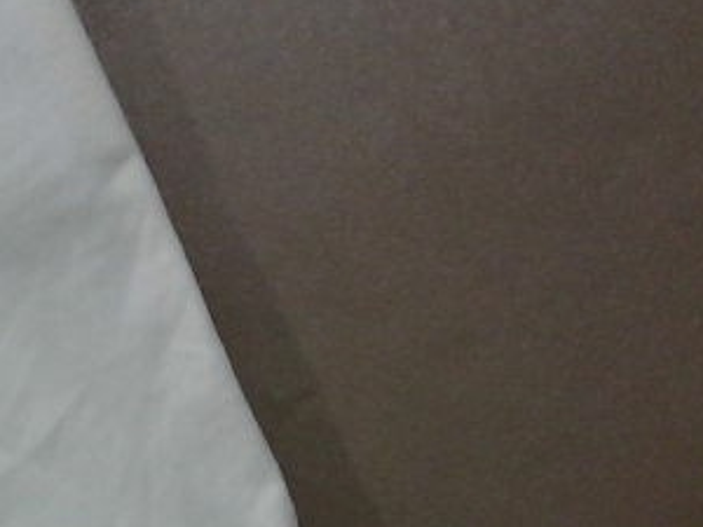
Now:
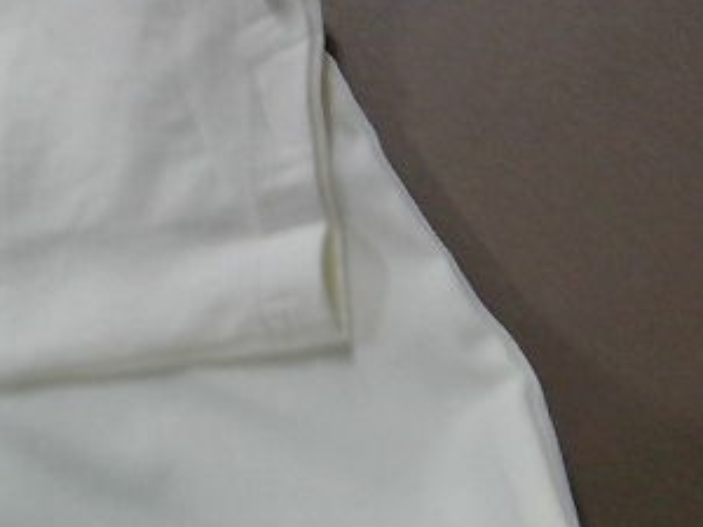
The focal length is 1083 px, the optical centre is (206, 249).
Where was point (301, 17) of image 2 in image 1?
out of view
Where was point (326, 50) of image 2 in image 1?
out of view
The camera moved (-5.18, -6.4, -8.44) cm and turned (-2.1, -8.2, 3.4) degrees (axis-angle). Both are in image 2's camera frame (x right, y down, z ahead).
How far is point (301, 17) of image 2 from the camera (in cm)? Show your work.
Same point in image 1: out of view, so can't triangulate
Estimated depth ~ 29.0 cm
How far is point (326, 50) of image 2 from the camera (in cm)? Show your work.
Same point in image 1: out of view, so can't triangulate
Estimated depth ~ 28.7 cm
